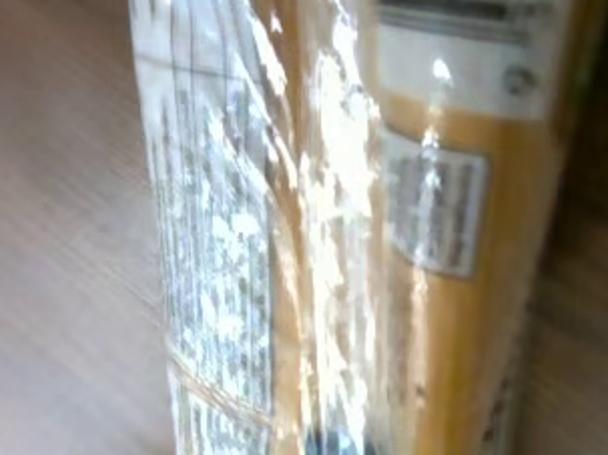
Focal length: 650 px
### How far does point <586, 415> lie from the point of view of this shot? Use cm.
Approximately 10.5 cm.

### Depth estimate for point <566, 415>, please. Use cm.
Approximately 10.8 cm.

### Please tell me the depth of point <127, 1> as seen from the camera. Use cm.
Approximately 14.3 cm.

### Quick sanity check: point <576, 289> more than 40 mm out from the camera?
Yes.

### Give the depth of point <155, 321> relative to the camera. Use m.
Approximately 0.169 m.

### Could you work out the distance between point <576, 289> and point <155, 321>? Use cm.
Approximately 10.7 cm.

